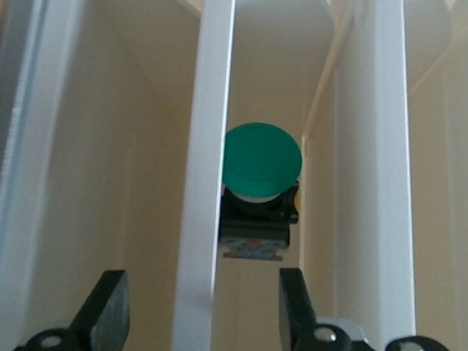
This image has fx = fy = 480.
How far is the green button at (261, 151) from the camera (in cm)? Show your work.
Real span ≈ 3.2 cm
Endpoints: (261, 123), (261, 197)
Span in pixels = 197 − 123 = 74 px
Distance = focal length × real span / span in pixels = 480 × 3.2 / 74 = 20.8 cm
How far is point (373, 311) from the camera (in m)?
0.161
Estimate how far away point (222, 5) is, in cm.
18.0
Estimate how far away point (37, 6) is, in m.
0.192
